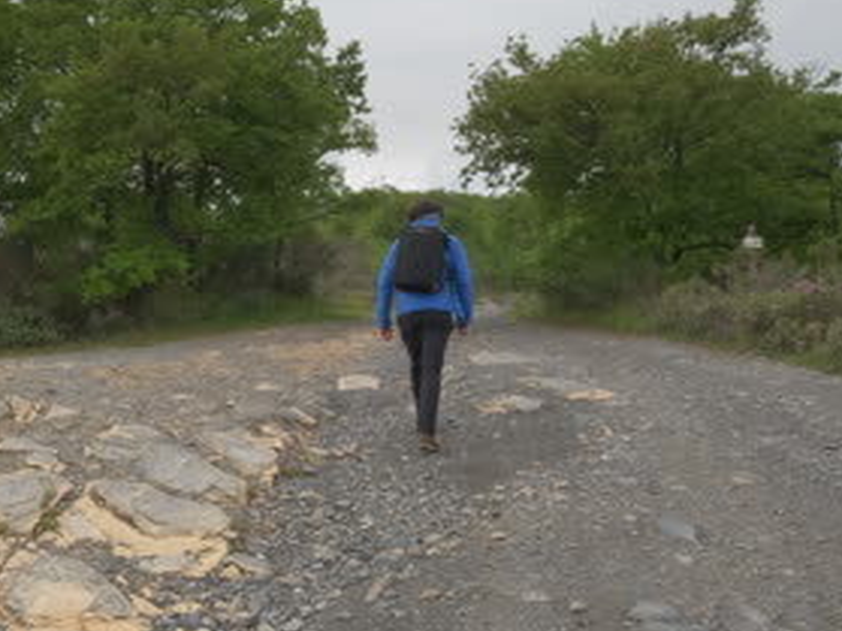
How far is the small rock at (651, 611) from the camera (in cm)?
396.7
